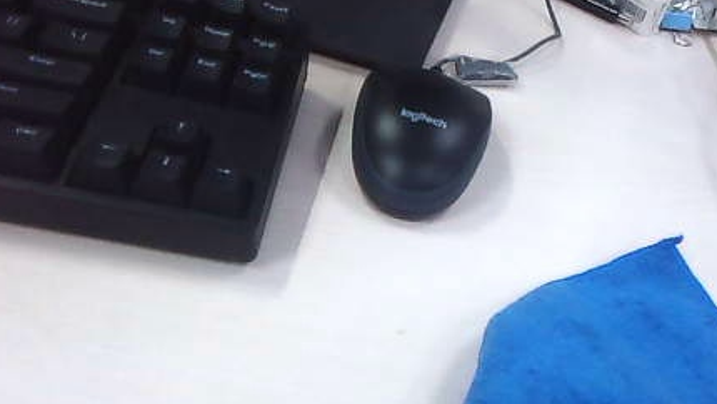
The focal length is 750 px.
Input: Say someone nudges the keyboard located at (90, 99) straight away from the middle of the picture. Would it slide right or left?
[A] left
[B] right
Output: [A]
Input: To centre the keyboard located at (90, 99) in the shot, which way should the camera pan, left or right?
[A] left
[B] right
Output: [A]
